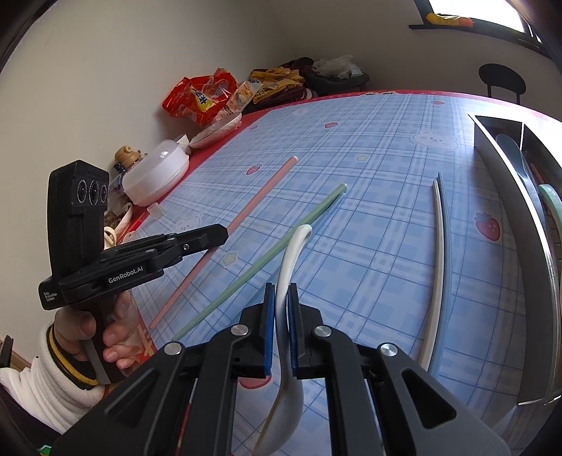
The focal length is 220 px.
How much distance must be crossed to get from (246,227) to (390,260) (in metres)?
0.155

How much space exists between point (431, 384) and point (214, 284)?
191 mm

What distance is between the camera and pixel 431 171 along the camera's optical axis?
17.5cm

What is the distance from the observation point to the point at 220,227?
0.178 metres

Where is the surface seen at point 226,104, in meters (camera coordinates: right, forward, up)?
(-0.205, 0.701, 0.493)

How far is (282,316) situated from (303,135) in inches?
13.26

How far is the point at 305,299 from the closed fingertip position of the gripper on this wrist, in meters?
0.029

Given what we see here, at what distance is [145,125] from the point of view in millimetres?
629

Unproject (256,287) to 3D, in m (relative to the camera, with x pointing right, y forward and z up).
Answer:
(-0.019, 0.176, -0.045)

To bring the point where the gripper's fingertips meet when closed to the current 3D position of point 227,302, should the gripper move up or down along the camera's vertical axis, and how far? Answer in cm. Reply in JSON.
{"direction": "down", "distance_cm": 2.3}

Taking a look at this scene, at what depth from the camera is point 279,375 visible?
0.117 m

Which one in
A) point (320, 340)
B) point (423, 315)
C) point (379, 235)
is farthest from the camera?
point (379, 235)

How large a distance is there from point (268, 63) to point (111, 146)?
911 mm

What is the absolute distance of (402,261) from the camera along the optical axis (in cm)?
13.4

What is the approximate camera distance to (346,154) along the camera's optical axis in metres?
0.256

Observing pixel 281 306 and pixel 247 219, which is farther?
pixel 247 219

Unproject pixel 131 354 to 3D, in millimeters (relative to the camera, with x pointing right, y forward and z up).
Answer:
(-144, 148, -118)

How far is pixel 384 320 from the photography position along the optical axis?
11.4 centimetres

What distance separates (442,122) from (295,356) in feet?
1.147

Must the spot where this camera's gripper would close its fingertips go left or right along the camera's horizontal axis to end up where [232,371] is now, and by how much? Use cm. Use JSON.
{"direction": "left", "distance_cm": 1.6}

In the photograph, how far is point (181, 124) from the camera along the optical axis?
2.402 feet

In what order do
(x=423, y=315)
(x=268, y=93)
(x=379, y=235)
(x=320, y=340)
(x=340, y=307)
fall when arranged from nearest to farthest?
1. (x=320, y=340)
2. (x=423, y=315)
3. (x=340, y=307)
4. (x=379, y=235)
5. (x=268, y=93)

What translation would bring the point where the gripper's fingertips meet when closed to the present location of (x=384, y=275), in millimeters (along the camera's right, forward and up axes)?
(71, 5, 8)

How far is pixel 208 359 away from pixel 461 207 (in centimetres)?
20.3

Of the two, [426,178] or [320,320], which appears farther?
[426,178]

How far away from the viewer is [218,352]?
0.064 m

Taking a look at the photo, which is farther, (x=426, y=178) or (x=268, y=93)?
(x=268, y=93)
